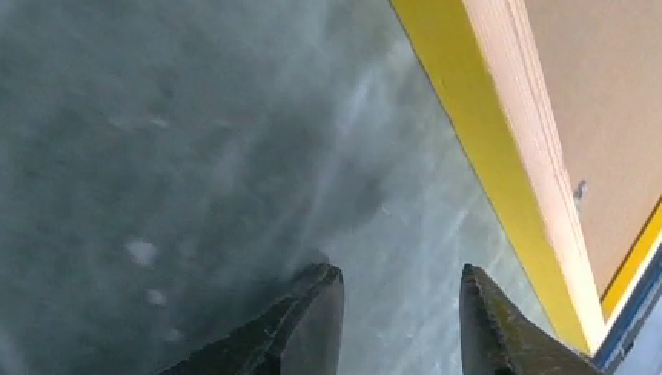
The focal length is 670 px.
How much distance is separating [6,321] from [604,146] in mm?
204

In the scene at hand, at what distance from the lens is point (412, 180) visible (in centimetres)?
16.2

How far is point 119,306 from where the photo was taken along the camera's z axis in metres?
0.113

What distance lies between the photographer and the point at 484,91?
140 millimetres

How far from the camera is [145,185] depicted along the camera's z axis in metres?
0.106

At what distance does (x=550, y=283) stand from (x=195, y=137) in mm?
177

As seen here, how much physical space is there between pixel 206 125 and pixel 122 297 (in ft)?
0.102

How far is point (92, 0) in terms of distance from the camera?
88mm

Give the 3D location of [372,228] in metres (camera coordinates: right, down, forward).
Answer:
(0.010, 0.010, 0.158)

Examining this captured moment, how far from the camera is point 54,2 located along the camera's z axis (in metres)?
0.085

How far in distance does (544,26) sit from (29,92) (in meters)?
0.125

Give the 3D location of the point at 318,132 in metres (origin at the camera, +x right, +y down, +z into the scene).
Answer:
(-0.002, -0.010, 0.130)

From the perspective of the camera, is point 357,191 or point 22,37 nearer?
point 22,37

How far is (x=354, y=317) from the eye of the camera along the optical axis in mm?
169

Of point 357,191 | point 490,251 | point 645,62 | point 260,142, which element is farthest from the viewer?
point 645,62

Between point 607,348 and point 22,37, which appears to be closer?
point 22,37

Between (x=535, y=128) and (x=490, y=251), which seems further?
(x=490, y=251)

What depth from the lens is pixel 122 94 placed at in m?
0.097

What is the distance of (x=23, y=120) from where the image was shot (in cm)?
8.9

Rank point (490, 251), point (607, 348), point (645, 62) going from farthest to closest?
point (607, 348)
point (645, 62)
point (490, 251)

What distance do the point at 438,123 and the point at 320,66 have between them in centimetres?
4.7

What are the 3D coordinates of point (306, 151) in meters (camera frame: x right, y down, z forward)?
(-0.004, -0.007, 0.129)

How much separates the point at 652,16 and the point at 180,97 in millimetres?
188
